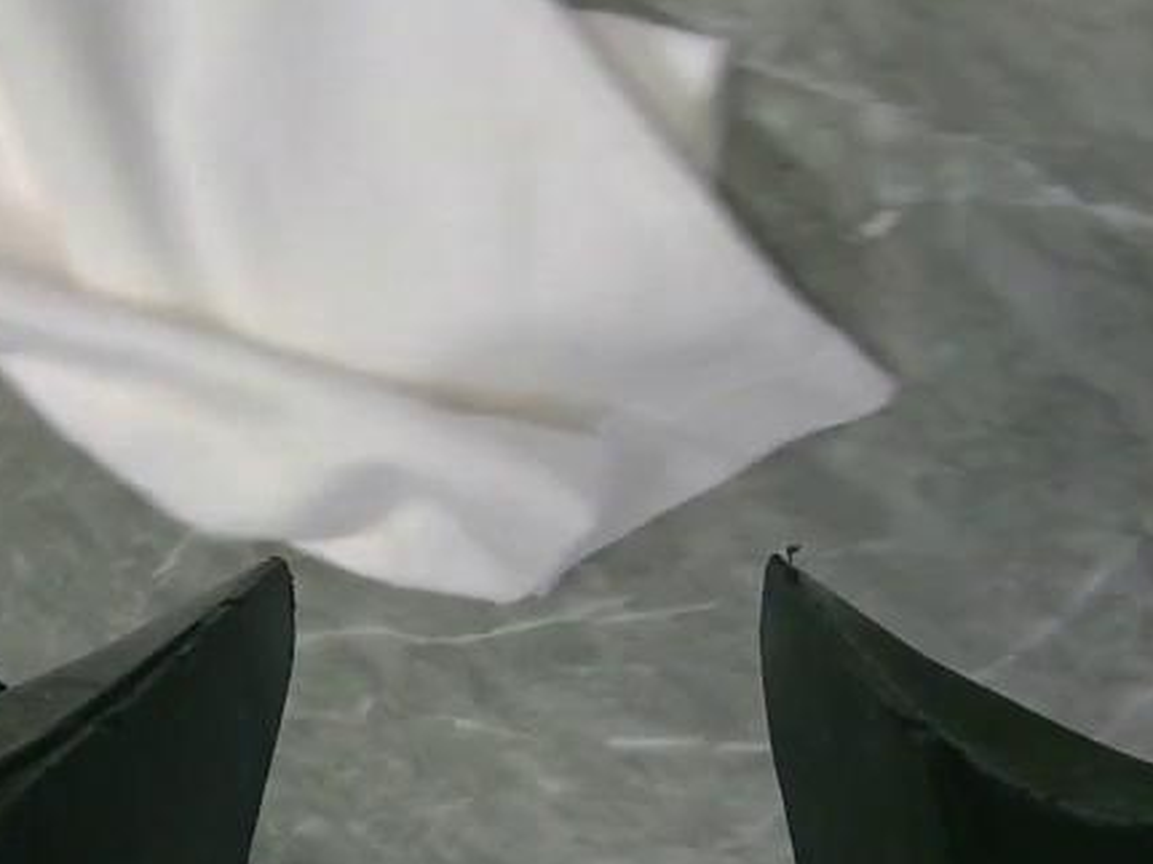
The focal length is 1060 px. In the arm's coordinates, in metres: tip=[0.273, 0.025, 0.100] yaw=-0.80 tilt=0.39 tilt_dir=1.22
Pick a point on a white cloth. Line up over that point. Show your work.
White cloth: pixel (207, 116)
Going straight down, the gripper lands at: (597, 377)
Offset right in the picture ≈ -0.070 m
Offset up in the picture ≈ 0.050 m
Picture right, in the arm's axes = (cos(yaw), sin(yaw)) = (cos(-0.80), sin(-0.80)) = (0.697, -0.717)
Picture up, in the arm's axes = (-sin(yaw), cos(yaw)) = (0.717, 0.697)
Move = offset right × picture right + offset up × picture up = -0.070 × (0.697, -0.717) + 0.050 × (0.717, 0.697) = (-0.013, 0.085) m
New position = tip + move = (0.273, 0.025) + (-0.013, 0.085) = (0.260, 0.110) m
Length of the move = √((-0.013)² + 0.085²) = 0.086 m
Lined up before moving (within 0.02 m)? 0.086 ≥ 0.02, so no
